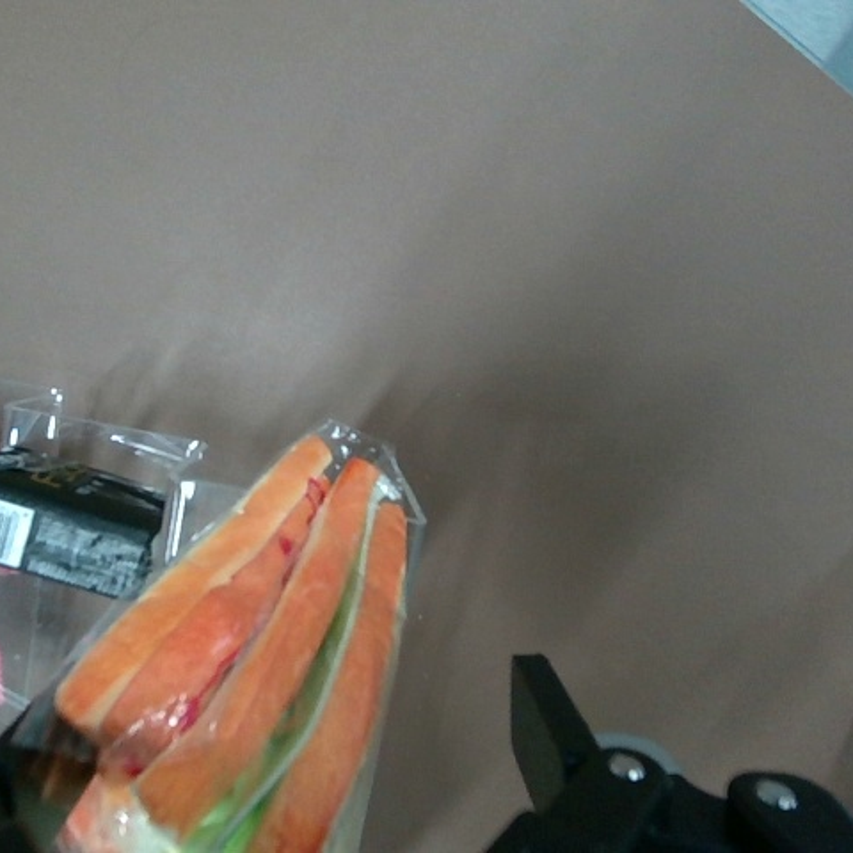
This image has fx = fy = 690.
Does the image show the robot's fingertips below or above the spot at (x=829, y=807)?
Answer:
In the image, the robot's fingertips are above the spot at (x=829, y=807).
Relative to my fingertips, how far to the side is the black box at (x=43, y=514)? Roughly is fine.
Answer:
Roughly 9 centimeters to the left for the black box at (x=43, y=514).
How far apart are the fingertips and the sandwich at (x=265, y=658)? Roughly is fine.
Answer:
roughly 3 centimeters
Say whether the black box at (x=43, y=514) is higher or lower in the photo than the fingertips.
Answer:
In the photo, the black box at (x=43, y=514) appears higher than the fingertips.
